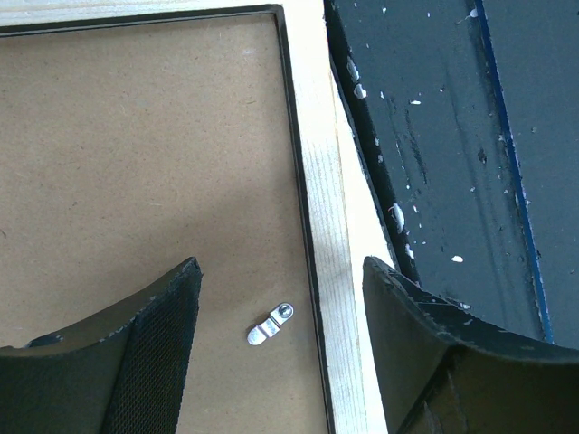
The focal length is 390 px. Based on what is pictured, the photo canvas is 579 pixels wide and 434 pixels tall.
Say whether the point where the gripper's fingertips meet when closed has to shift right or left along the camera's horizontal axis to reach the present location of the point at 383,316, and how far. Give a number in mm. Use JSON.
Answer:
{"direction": "right", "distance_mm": 32}

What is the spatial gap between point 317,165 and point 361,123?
27 millimetres

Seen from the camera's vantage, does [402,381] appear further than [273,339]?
No

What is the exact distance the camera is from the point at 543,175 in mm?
188

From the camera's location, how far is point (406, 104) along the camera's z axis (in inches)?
6.67

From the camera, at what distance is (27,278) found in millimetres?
142

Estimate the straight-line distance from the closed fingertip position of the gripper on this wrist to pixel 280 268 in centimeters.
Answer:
2.1

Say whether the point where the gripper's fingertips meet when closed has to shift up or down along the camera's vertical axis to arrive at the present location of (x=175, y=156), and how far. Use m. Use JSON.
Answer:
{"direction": "up", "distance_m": 0.042}

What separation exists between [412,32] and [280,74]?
59 mm

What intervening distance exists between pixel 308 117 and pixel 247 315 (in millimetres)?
88

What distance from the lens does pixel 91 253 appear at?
0.477 feet

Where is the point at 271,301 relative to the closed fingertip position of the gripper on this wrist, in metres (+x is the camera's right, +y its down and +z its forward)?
(-0.005, 0.018, 0.024)

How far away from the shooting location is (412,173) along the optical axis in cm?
17.7

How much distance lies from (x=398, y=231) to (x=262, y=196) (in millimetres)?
67

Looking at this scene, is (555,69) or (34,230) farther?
(555,69)

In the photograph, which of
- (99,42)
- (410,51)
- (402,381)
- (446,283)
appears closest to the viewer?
(402,381)

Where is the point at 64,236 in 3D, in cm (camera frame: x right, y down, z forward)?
(-8.3, 0.7, 14.2)

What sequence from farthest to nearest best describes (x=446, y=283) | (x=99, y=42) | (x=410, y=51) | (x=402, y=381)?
1. (x=446, y=283)
2. (x=410, y=51)
3. (x=99, y=42)
4. (x=402, y=381)

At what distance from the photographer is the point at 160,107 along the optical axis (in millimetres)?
143

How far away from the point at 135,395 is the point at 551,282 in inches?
8.13

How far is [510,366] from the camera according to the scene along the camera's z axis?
2.18 inches

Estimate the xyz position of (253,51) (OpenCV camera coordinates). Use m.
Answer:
(-0.014, -0.064, 0.149)

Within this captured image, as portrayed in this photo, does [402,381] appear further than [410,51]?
No

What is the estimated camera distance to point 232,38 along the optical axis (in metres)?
0.146

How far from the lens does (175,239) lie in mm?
154

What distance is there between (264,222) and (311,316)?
0.166ft

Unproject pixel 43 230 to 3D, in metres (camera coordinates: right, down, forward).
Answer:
(-0.090, 0.005, 0.140)
